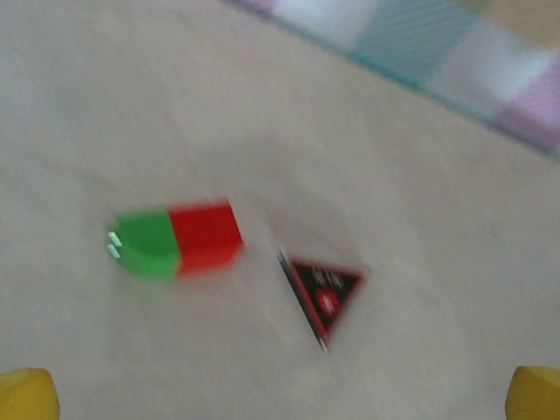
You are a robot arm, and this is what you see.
front-most of the point at (352, 219), the point at (2, 136): The point at (2, 136).
depth of the small dark-red triangle at pixel (324, 291): 30 cm.
Euclidean the small dark-red triangle at pixel (324, 291)–the red-and-green block at pixel (175, 240): 10 cm.
sensor-to-red-and-green block at pixel (175, 240) distance: 25 cm.
the point at (96, 69) camera depth: 33 cm.
the point at (91, 108) distance to camera: 31 cm.
camera depth of the point at (88, 417): 22 cm.
depth at the point at (411, 348): 31 cm.
